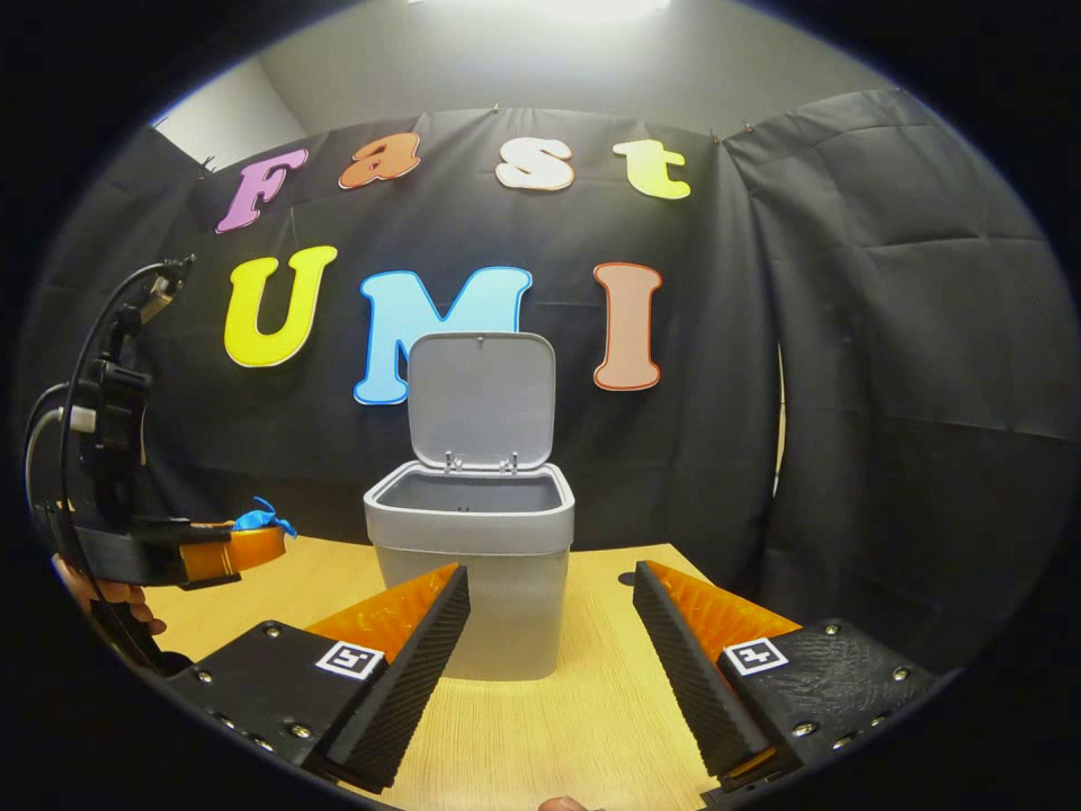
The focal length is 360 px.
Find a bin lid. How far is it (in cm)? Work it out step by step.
Pixel: (479, 373)
Opposite edges: (408, 401), (553, 401)
Size in pixels = 553 - 408 = 145 px
Actual size ≈ 19.1 cm
Distance = focal length · actual size / size in pixels = 360 · 19.1 / 145 = 47.4 cm
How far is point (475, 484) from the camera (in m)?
0.477
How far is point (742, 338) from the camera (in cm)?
70.2
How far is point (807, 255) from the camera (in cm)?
53.8
